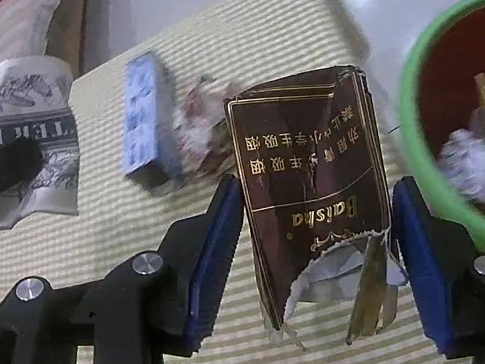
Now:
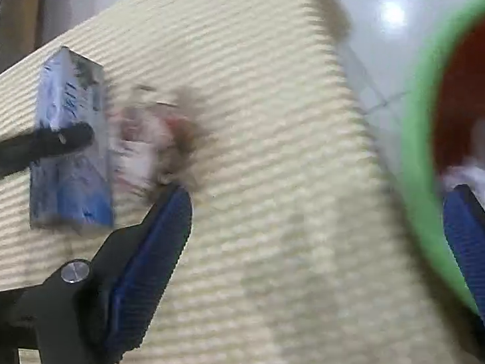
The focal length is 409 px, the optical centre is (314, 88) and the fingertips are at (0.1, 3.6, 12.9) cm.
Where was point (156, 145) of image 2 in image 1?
[215, 121]
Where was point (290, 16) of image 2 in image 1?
[318, 34]
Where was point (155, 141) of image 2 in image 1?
[214, 118]
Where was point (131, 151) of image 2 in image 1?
[195, 125]
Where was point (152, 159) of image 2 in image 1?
[212, 132]
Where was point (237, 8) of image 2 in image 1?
[273, 28]
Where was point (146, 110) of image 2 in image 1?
[207, 95]
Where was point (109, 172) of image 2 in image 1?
[178, 142]
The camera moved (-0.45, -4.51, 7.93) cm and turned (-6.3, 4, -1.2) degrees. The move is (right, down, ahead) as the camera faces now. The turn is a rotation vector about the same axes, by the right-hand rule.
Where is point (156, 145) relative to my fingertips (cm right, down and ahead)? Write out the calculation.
In image 1: (215, 121)
Lens distortion: significant, but it mostly cancels in the depth
Without the rotation = (215, 121) rotated by (6.3, -4, 1.2) degrees = (184, 74)
Disparity in y = 74 − 145 = -71 px
Pixels from centre = 74 − 88 = -14 px
Depth = (focal length × move down − pixels from centre × move ahead) ÷ disparity = (409 × (-4.51) − (-14) × 7.93) ÷ (-71) = (-1844.59 − (-111.02)) ÷ (-71) = -1733.57 ÷ (-71) = 24.4 cm
Right of the camera ≈ -10.0 cm
Down from the camera ≈ 3.6 cm
Offset = (right, down, depth) − fingertips = (-10.0, 3.6, 24.4) − (0.1, 3.6, 12.9) = (-10.1, 0.0, 11.5) cm
Would closing now pinch that exact spot? no
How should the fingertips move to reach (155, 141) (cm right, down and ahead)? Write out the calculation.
In image 1: (214, 118)
Lens distortion: significant, but it mostly cancels in the depth
Without the rotation = (214, 118) rotated by (6.3, -4, 1.2) degrees = (183, 71)
Disparity in y = 71 − 141 = -70 px
Pixels from centre = 71 − 88 = -17 px
Depth = (focal length × move down − pixels from centre × move ahead) ÷ disparity = (409 × (-4.51) − (-17) × 7.93) ÷ (-70) = (-1844.59 − (-134.81)) ÷ (-70) = -1709.78 ÷ (-70) = 24.4 cm
Right of the camera ≈ -10.0 cm
Down from the camera ≈ 3.3 cm
Offset = (right, down, depth) − fingertips = (-10.0, 3.3, 24.4) − (0.1, 3.6, 12.9) = (-10.1, -0.3, 11.5) cm
Would closing now pinch that exact spot? no
